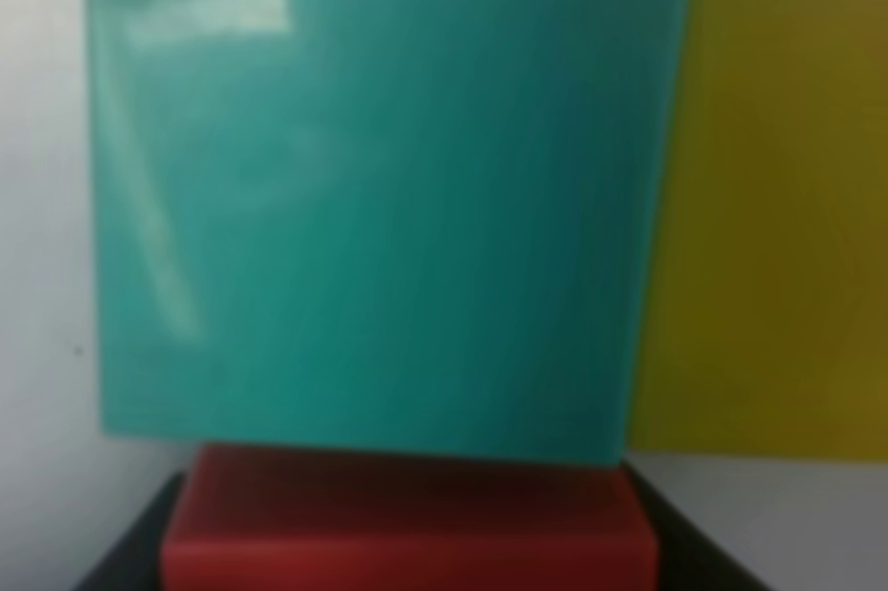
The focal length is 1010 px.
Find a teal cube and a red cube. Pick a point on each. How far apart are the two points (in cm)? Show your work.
Teal cube: at (386, 178), depth ≈ 7.4 cm
Red cube: at (406, 551), depth ≈ 8.5 cm
Difference across the image ≈ 3.0 cm
Depth difference = 8.5 − 7.4 = 1.1 cm
Distance = √(difference across the image² + depth difference²) = √(3.0² + 1.1²) = 3.2 cm
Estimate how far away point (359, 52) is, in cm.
7.2
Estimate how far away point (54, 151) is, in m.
0.101
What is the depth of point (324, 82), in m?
0.072
